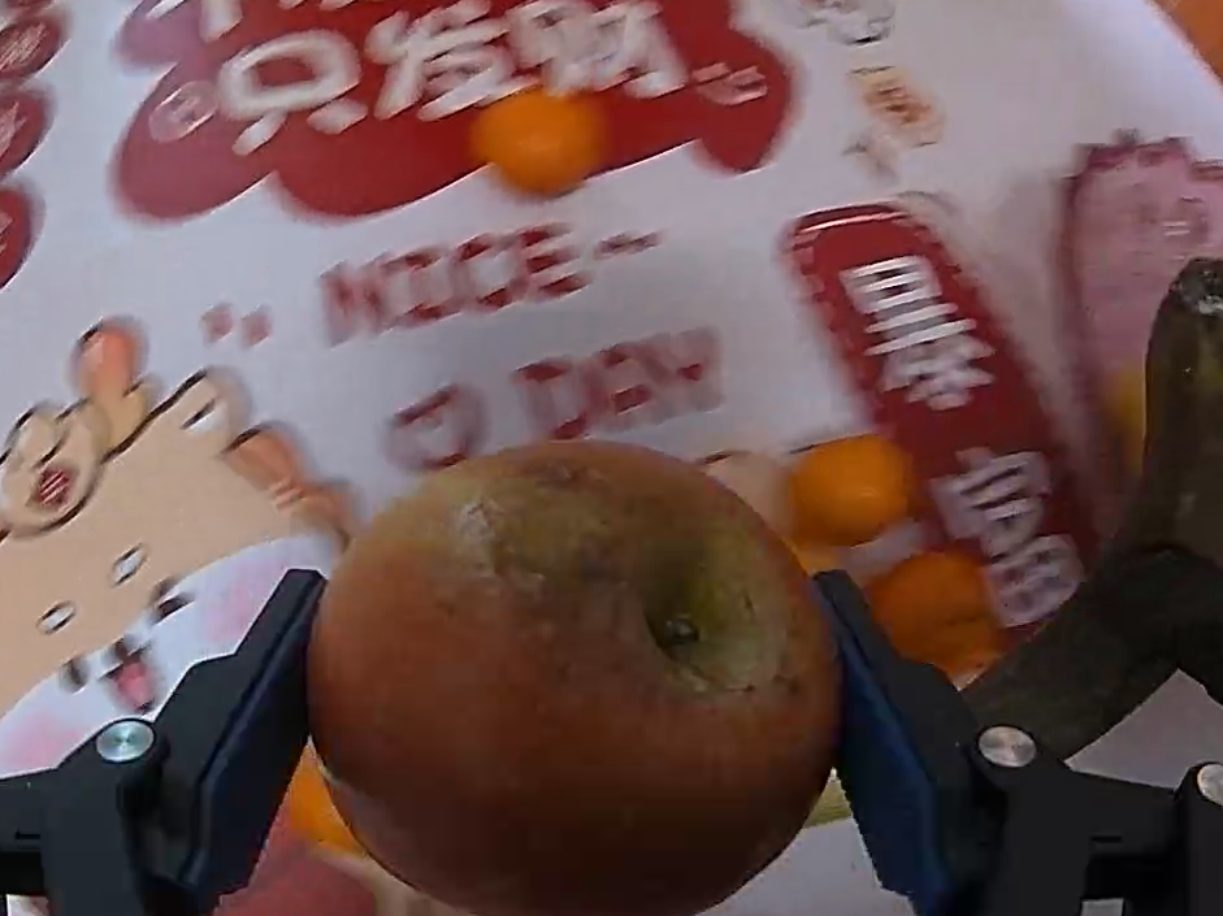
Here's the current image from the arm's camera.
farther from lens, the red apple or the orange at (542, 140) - the orange
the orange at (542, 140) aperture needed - 2.0 inches
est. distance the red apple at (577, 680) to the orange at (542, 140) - 9.6 inches
